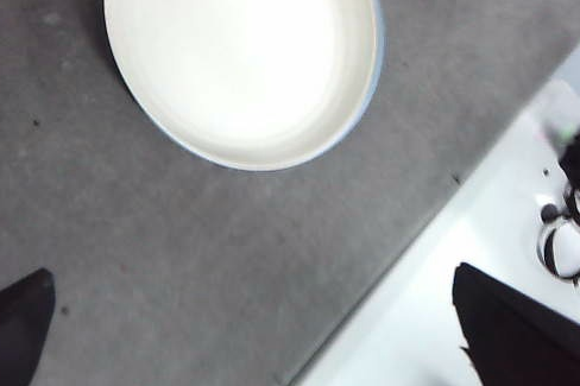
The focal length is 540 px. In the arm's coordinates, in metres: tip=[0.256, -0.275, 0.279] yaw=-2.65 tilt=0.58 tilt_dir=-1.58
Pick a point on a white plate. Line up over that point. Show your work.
White plate: at (243, 19)
Going straight down, the gripper lands at: (144, 249)
Gap right in the picture ≈ 0.065 m
Gap up in the picture ≈ 0.164 m
Picture right, in the arm's axes = (cos(yaw), sin(yaw)) = (cos(-2.65), sin(-2.65)) = (-0.882, -0.472)
Picture up, in the arm's axes = (-sin(yaw), cos(yaw)) = (0.472, -0.882)
Move = gap right · picture right + gap up · picture up = 0.065 · (-0.882, -0.472) + 0.164 · (0.472, -0.882) = (0.020, -0.175) m
Goal = tip + move = (0.256, -0.275) + (0.020, -0.175) = (0.276, -0.450) m
Distance to move = √(0.020² + (-0.175)²) = 0.176 m
Lined up before the move (within 0.02 m)? 0.176 ≥ 0.02, so no
